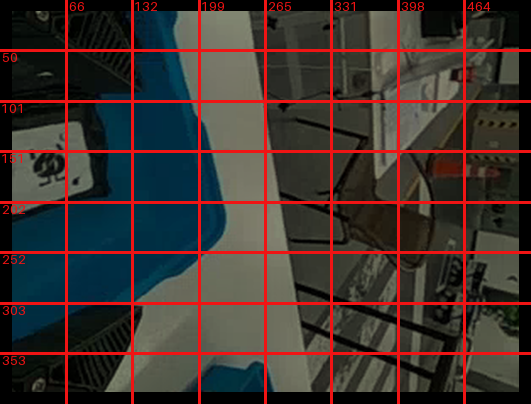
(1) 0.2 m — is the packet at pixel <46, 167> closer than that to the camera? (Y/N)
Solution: N.
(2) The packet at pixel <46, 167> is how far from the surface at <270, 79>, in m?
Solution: About 1.58 m.
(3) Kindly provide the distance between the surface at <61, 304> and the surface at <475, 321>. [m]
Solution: About 8.45 m.
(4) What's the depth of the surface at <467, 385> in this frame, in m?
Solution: About 7.99 m.
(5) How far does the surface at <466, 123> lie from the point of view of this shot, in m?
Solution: About 6.51 m.
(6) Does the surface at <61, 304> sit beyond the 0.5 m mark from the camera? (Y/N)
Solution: N.
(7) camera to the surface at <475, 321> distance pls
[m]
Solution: About 7.14 m.
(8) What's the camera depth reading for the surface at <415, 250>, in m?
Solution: About 1.80 m.
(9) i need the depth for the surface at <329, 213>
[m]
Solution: About 1.58 m.
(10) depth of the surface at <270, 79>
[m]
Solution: About 1.74 m.
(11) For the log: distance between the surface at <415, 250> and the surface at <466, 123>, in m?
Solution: About 5.79 m.
